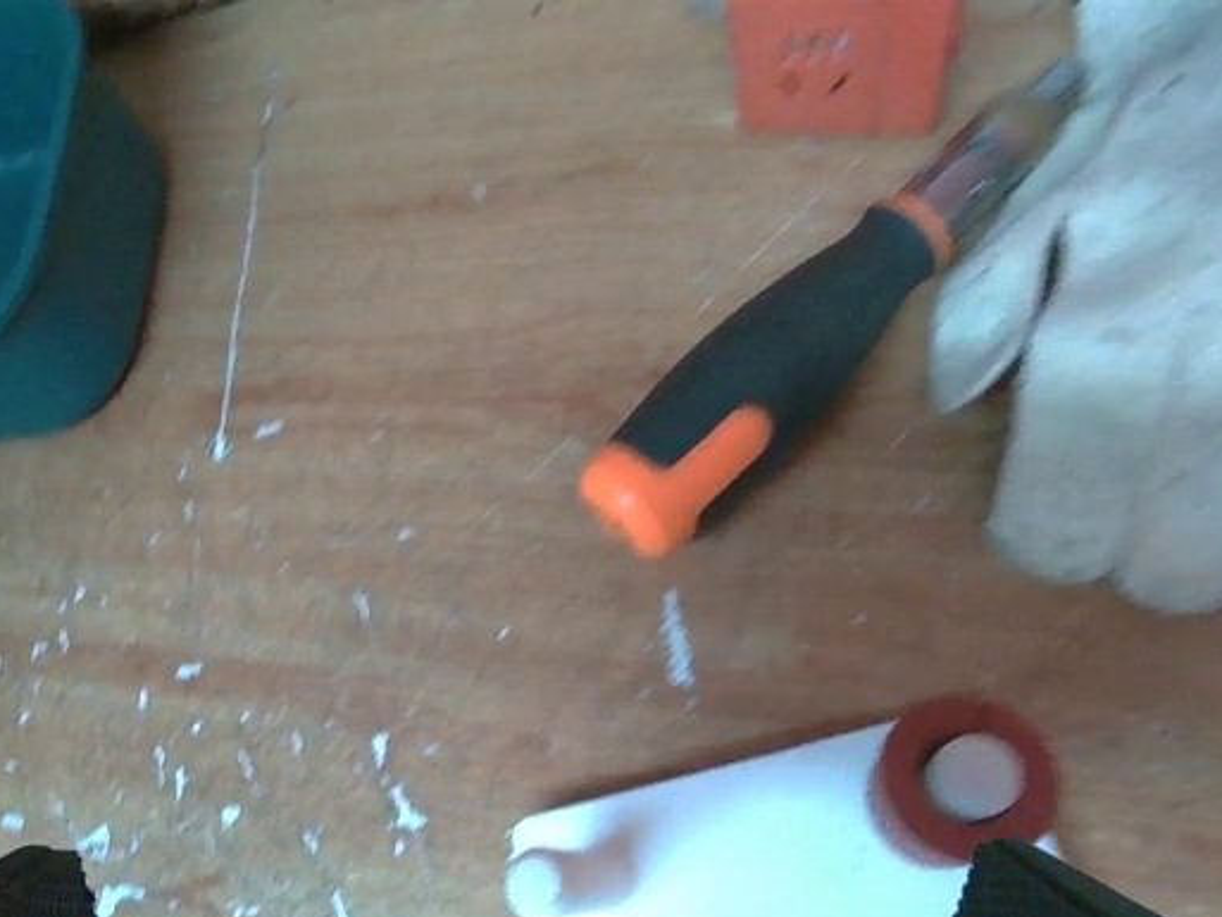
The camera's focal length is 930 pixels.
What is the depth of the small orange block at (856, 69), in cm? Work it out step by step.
True size ~ 5.9 cm
Endpoints: (732, 69), (946, 69)
Apparent size = 946 - 732 = 214 px
Distance = focal length * true size / apparent size = 930 * 5.9 / 214 = 25.6 cm
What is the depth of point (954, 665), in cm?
23.1
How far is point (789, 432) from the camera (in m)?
0.24
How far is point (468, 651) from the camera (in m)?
0.27
